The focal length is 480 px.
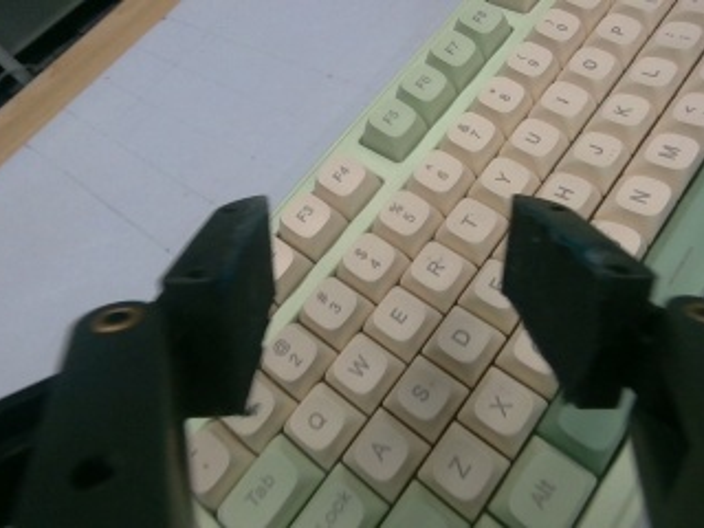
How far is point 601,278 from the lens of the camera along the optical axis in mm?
72

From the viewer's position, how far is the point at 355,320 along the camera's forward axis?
14.4 cm

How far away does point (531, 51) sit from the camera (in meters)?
0.170

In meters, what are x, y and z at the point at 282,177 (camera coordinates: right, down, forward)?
(-0.032, -0.040, 0.223)

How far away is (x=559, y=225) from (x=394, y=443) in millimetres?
71

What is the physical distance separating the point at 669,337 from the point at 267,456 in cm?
10.3

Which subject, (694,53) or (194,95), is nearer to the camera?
(694,53)

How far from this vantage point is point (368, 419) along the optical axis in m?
0.135

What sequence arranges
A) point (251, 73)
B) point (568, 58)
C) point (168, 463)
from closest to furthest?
point (168, 463) < point (568, 58) < point (251, 73)

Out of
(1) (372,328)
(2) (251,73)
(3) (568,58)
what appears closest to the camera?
(1) (372,328)

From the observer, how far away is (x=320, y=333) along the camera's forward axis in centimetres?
14.5

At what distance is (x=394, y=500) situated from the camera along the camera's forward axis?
12.3cm

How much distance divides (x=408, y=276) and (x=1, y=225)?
0.239 m

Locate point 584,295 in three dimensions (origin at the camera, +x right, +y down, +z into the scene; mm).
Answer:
(38, 5, 77)

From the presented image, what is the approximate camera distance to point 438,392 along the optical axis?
0.419 ft

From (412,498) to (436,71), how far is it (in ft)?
0.468

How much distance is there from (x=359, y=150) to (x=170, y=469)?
143mm

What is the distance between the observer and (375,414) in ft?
0.434

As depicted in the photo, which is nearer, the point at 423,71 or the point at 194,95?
the point at 423,71

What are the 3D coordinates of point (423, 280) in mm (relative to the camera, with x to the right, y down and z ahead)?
(22, 5, 143)

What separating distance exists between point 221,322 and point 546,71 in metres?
0.149

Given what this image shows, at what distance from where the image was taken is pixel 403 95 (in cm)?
17.4
